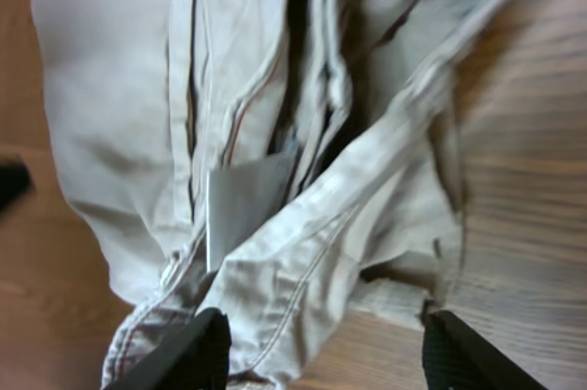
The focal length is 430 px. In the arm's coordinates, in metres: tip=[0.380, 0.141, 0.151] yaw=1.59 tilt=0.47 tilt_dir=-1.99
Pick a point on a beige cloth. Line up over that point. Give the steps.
Beige cloth: at (181, 81)
Where the gripper would land: (443, 183)
Gap right in the image ≈ -0.133 m
Gap up in the image ≈ 0.053 m
Image right, in the arm's axes = (cos(yaw), sin(yaw)) = (cos(1.59), sin(1.59)) = (-0.019, 1.000)
Image up, in the arm's axes = (-sin(yaw), cos(yaw)) = (-1.000, -0.019)
Move = gap right · image right + gap up · image up = -0.133 · (-0.019, 1.000) + 0.053 · (-1.000, -0.019) = (-0.050, -0.134) m
New position = tip + move = (0.380, 0.141) + (-0.050, -0.134) = (0.330, 0.007) m
Length of the move = √((-0.050)² + (-0.134)²) = 0.143 m
Lined up to begin with (within 0.02 m)? 0.143 ≥ 0.02, so no
